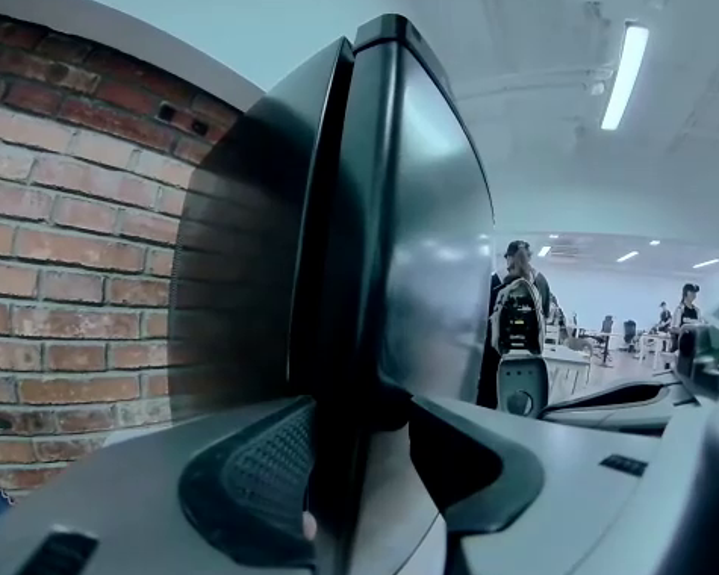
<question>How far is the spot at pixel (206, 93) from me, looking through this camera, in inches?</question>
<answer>~14.0 in</answer>
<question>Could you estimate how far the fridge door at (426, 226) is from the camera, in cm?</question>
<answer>~10.6 cm</answer>
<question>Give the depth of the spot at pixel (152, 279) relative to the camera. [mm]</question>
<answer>~341 mm</answer>
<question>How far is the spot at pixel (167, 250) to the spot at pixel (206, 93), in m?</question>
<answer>~0.361 m</answer>
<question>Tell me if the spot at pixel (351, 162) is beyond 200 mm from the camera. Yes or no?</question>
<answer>no</answer>
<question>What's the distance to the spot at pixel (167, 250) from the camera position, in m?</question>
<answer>~0.360 m</answer>
